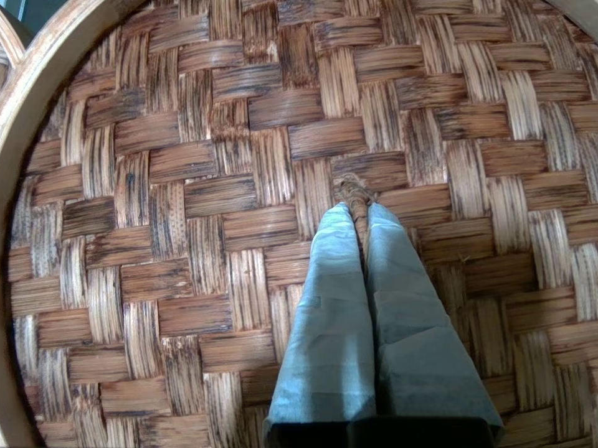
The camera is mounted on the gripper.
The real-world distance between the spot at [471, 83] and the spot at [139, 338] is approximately 15.7 cm.
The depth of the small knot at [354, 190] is 14.5 cm.
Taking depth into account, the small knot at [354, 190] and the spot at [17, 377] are 14.9 cm apart.
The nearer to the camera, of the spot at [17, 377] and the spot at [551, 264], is the spot at [551, 264].
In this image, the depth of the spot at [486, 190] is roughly 14.3 cm.
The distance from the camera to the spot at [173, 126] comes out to 15.9 cm.
